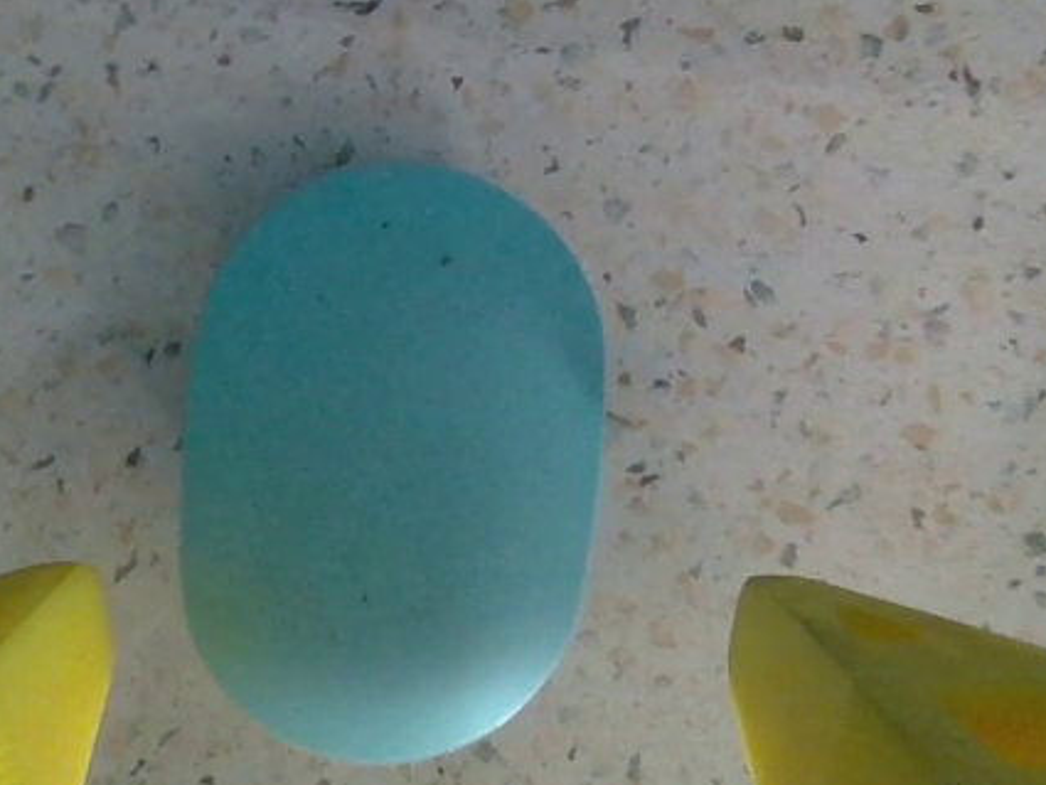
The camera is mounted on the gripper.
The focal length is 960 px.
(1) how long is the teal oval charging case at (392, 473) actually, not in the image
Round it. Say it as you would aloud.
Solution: two inches
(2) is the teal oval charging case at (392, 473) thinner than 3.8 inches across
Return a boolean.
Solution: true
